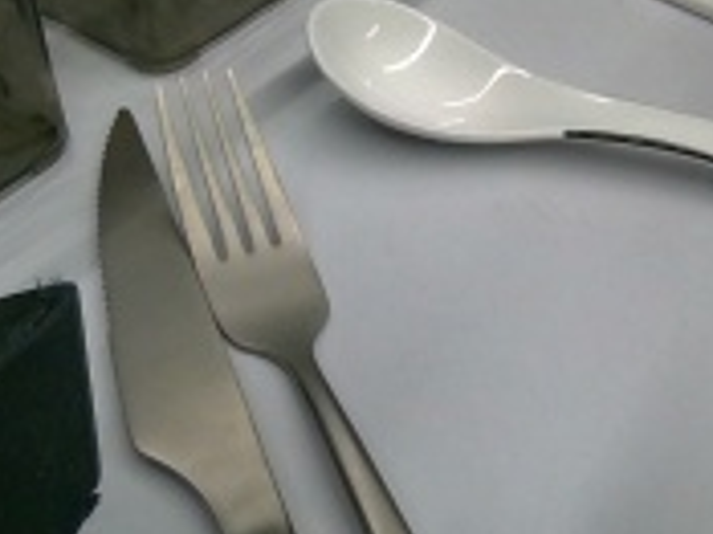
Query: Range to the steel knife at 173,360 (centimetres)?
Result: About 17.4 cm.
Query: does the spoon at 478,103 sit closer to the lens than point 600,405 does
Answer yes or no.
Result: No.
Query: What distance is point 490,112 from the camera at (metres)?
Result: About 0.221 m.
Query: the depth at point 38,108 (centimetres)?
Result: About 20.5 cm.
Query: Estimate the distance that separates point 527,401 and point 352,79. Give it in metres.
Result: About 0.091 m.
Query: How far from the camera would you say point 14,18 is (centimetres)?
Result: About 18.9 cm.
